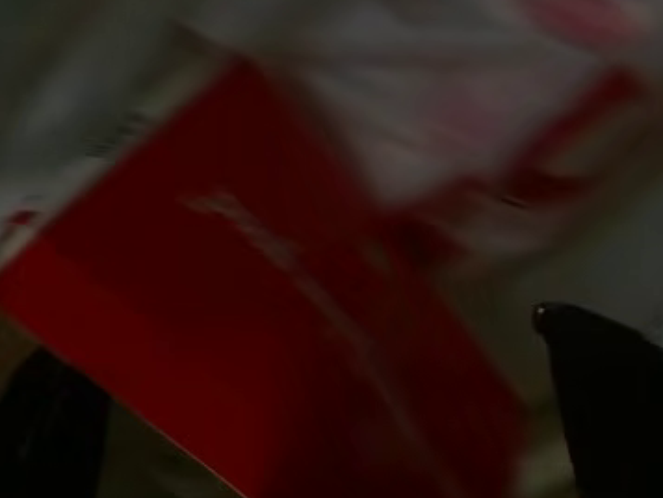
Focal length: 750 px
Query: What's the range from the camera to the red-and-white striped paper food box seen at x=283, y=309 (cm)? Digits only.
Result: 10.7
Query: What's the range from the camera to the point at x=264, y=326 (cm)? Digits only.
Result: 10.2
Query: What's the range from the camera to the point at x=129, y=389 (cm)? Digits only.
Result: 8.6
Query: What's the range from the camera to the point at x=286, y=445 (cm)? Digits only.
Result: 9.4
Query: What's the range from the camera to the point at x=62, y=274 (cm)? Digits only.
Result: 8.8
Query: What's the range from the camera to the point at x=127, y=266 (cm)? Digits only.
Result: 9.4
